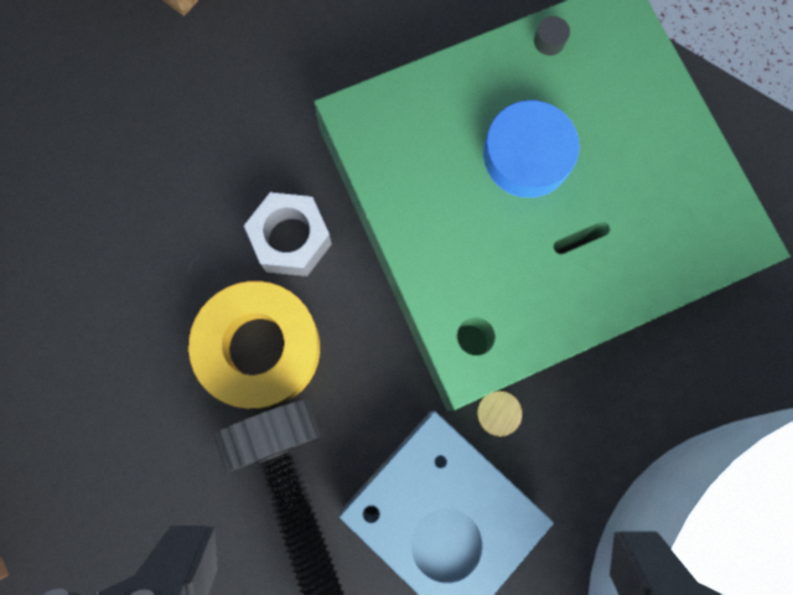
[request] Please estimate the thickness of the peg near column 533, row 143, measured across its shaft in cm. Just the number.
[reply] 4.5
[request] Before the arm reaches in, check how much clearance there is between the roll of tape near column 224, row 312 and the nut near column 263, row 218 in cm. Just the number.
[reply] 0.9
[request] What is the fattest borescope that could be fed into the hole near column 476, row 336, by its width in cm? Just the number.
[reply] 1.9
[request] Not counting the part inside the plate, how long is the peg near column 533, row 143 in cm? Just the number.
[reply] 1.5
